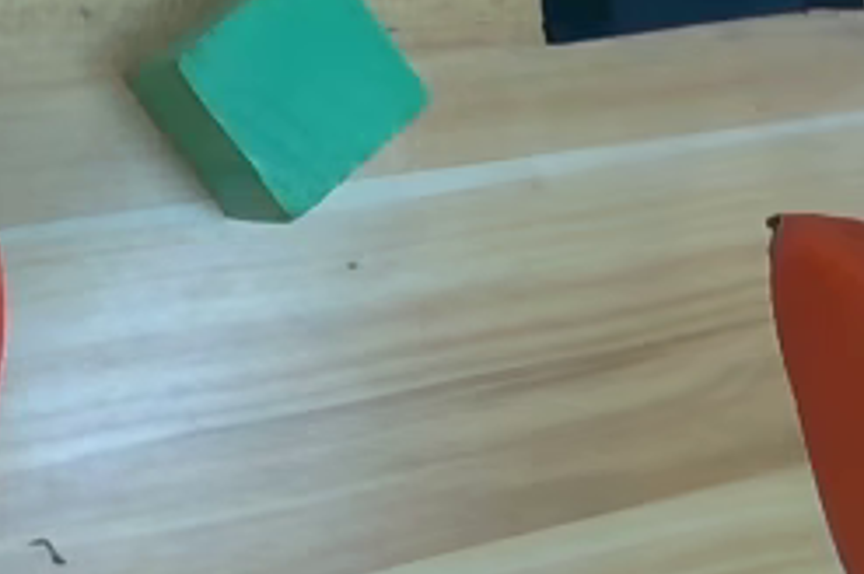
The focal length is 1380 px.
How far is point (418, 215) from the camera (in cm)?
32.8
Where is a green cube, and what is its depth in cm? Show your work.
Location: (281, 82)
Edge pixels: (186, 163), (382, 22)
Span in pixels = sqrt((382 - 186)^2 + (163 - 22)^2) = 241 px
Real span ≈ 5.2 cm
Depth = focal length * real span / span in pixels = 1380 * 5.2 / 241 = 29.8 cm
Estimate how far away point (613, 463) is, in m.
0.347
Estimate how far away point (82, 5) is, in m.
0.300
